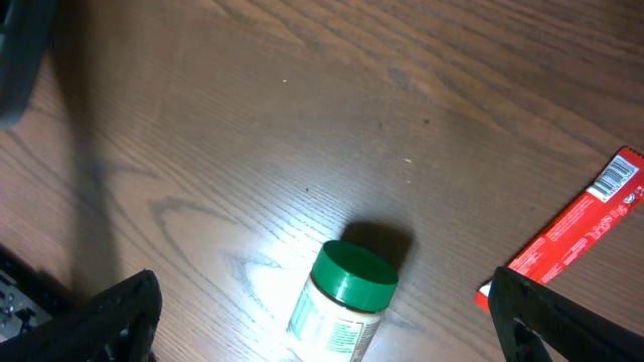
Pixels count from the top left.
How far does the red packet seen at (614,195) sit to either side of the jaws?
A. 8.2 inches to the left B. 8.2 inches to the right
B
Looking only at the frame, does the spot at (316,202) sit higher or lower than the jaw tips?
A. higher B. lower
A
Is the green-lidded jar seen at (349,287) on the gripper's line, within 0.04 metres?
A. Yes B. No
B
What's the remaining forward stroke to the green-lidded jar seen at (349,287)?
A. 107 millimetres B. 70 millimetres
A
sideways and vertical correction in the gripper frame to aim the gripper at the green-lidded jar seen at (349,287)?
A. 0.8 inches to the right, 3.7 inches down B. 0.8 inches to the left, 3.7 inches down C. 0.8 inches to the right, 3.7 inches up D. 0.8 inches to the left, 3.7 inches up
A
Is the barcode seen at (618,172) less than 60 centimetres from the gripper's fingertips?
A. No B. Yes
B
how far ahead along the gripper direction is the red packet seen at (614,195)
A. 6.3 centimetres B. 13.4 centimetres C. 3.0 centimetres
B
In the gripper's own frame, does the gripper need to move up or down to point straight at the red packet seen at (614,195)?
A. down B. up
A
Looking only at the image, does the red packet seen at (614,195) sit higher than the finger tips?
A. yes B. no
A
